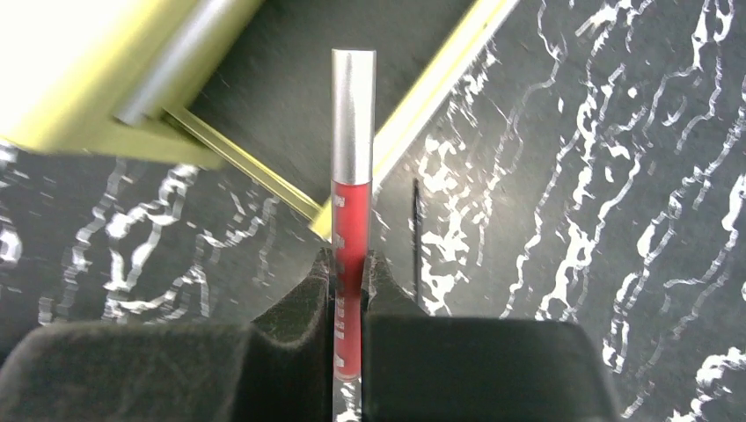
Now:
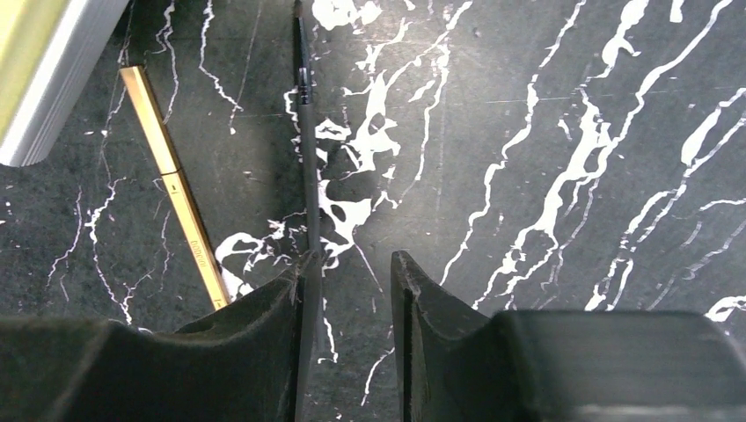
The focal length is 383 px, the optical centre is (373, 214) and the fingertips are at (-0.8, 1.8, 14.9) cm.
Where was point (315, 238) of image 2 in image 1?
[420, 298]
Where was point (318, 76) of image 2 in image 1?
[427, 212]
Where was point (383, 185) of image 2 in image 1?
[460, 269]
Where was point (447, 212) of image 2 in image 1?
[496, 284]
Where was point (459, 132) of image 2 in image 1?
[500, 238]
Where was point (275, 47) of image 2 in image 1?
[407, 200]
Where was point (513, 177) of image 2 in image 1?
[534, 264]
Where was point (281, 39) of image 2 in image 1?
[410, 196]
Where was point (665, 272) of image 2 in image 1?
[654, 332]
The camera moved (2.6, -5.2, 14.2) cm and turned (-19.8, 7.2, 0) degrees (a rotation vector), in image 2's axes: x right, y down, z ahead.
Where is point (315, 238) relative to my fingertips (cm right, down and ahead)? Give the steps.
Same point in image 1: (420, 298)
Lens distortion: small
Without the rotation = (420, 298) rotated by (19.8, -7.2, 0) degrees = (371, 164)
Parallax in y = 164 - 238 = -74 px
Pixels from centre = 164 - 214 = -50 px
Depth = (focal length × move down - pixels from centre × move ahead) / parallax = (383 × (-5.2) - (-50) × 14.2) / (-74) = (-1991.6 - (-710)) / (-74) = -1281.6 / (-74) = 17.3 cm
Right of the camera = (x - centre x) × depth / focal length = (315 - 373) × 17.3 / 383 = -2.6 cm
Down from the camera = (y - centre y) × depth / focal length = (238 - 214) × 17.3 / 383 = 1.1 cm
Offset = (right, down, depth) - fingertips = (-2.6, 1.1, 17.3) - (-0.8, 1.8, 14.9) = (-1.8, -0.7, 2.4) cm
Between the fingers? no
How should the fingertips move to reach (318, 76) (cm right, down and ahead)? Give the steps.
Same point in image 1: (427, 212)
Lens distortion: small
Without the rotation = (427, 212) rotated by (19.8, -7.2, 0) degrees = (380, 74)
Parallax in x = 380 - 318 = 62 px
Pixels from centre = 380 - 373 = 7 px
Depth = (focal length × move right - pixels from centre × move ahead) / parallax = (383 × 2.6 - 7 × 14.2) / 62 = (995.8 - 99.4) / 62 = 896.4 / 62 = 14.5 cm
Right of the camera = (x - centre x) × depth / focal length = (318 - 373) × 14.5 / 383 = -2.1 cm
Down from the camera = (y - centre y) × depth / focal length = (76 - 214) × 14.5 / 383 = -5.2 cm
Offset = (right, down, depth) - fingertips = (-2.1, -5.2, 14.5) - (-0.8, 1.8, 14.9) = (-1.3, -7.0, -0.4) cm
Between the fingers? no
